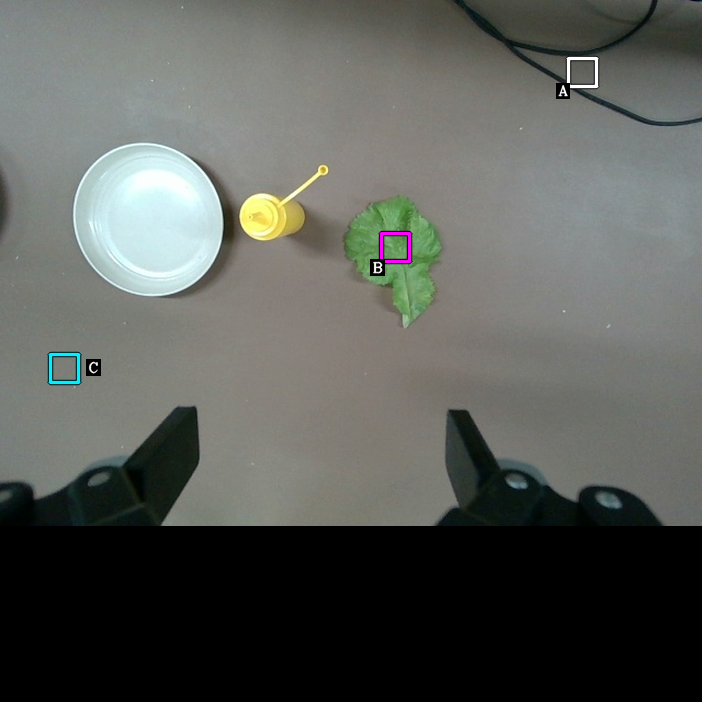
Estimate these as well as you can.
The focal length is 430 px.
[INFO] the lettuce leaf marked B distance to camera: 0.547 m
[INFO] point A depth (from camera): 0.533 m
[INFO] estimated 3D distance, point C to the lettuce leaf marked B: 0.501 m
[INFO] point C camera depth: 0.601 m
